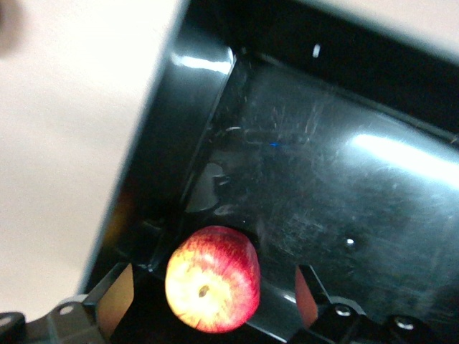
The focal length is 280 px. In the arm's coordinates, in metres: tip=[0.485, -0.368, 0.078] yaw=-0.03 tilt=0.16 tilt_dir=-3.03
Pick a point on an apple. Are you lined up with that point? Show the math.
Apple: pixel (212, 272)
Going straight down, the gripper lands at: (221, 265)
Offset right in the image: about -0.006 m
Offset up in the image: about -0.005 m
Image right, in the arm's axes = (cos(yaw), sin(yaw)) = (cos(-0.03), sin(-0.03)) = (1.000, -0.030)
Image up, in the arm's axes = (-sin(yaw), cos(yaw)) = (0.030, 1.000)
Move = offset right * image right + offset up * image up = -0.006 * (1.000, -0.030) + (-0.005) * (0.030, 1.000) = (-0.006, -0.005) m
New position = tip + move = (0.485, -0.368) + (-0.006, -0.005) = (0.479, -0.373) m
Distance to move = sqrt((-0.006)^2 + (-0.005)^2) = 0.008 m
Lined up (within 0.02 m)? 0.008 < 0.02, so yes
